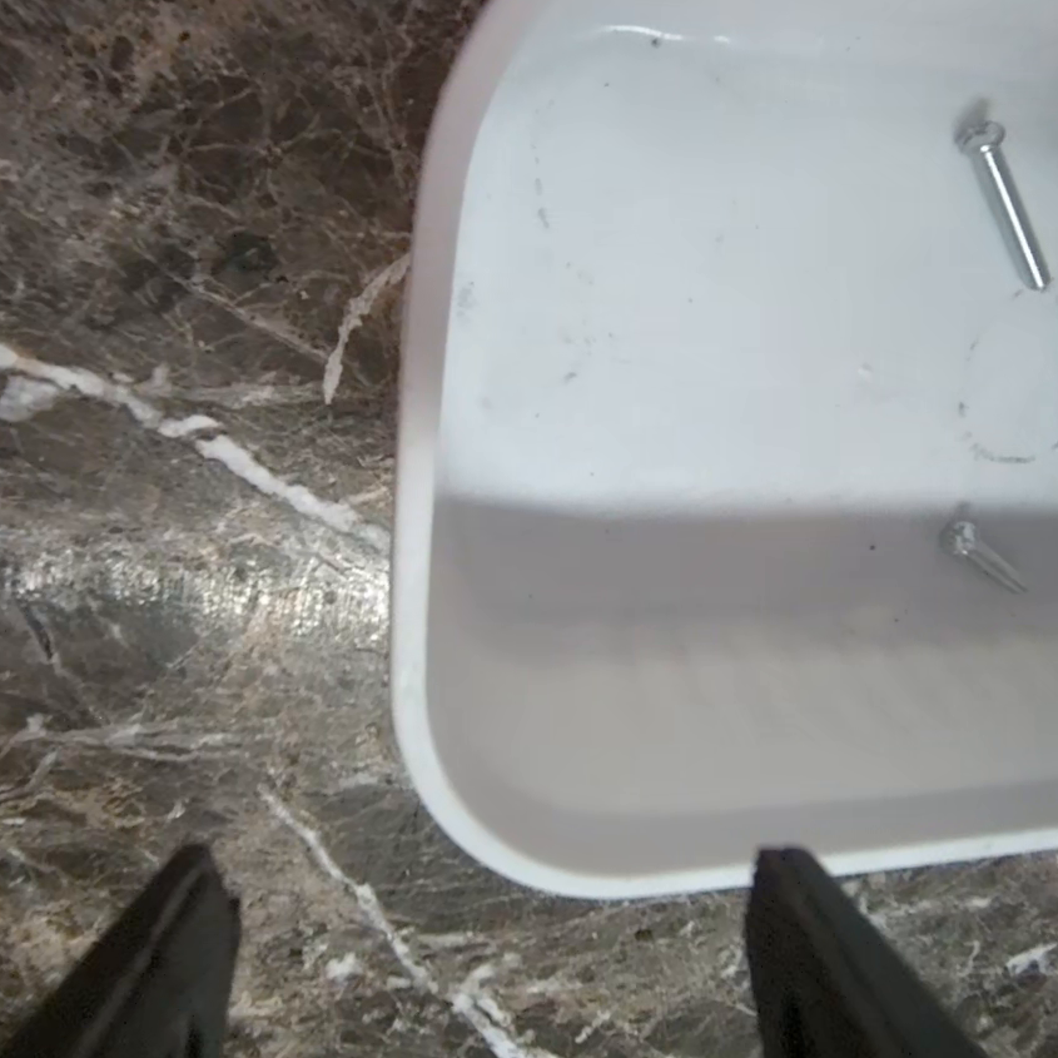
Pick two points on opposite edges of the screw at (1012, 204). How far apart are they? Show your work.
Actual span ≈ 4.1 cm
Opposite edges: (974, 126), (1049, 279)
Span in the image = sqrt((1049 - 974)^2 + (279 - 126)^2) = 170 px
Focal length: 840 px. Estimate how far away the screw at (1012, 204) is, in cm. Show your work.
Distance from the camera = focal length * actual span / span in the image = 840 * 4.1 / 170 = 20.3 cm
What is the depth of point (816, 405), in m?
0.200
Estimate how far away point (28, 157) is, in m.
0.153
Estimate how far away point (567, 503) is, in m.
0.195
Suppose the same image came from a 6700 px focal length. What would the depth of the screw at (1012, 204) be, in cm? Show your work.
Distance from the camera = focal length * actual span / span in the image = 6700 * 4.1 / 170 = 161.6 cm
